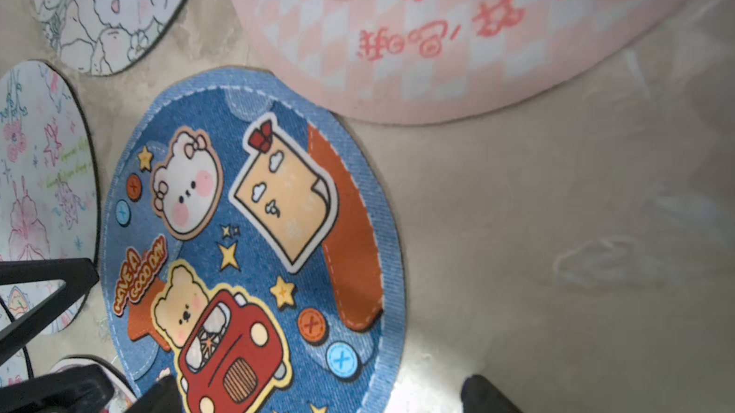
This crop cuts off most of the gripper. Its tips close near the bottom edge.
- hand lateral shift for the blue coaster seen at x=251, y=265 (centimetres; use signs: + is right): -3.4
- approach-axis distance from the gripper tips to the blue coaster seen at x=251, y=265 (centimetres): 5.8
